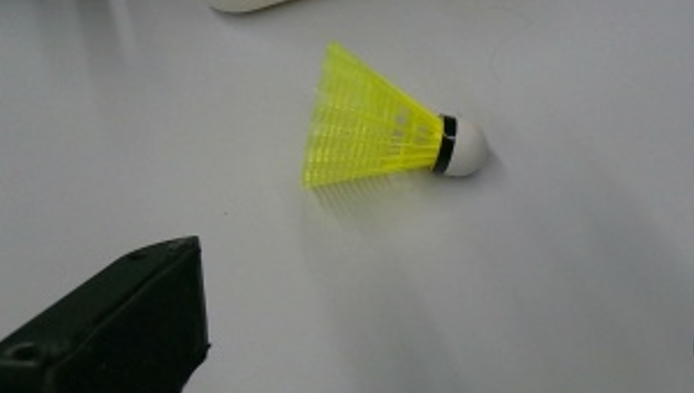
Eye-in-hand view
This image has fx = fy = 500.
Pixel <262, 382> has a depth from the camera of twenty centimetres.
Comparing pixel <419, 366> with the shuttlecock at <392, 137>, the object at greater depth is the shuttlecock at <392, 137>.
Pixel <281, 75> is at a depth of twenty-nine centimetres.
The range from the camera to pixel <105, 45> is thirty-two centimetres.
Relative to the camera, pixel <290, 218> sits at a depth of twenty-four centimetres.
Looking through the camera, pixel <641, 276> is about nineteen centimetres away.
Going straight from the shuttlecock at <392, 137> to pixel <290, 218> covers six centimetres.
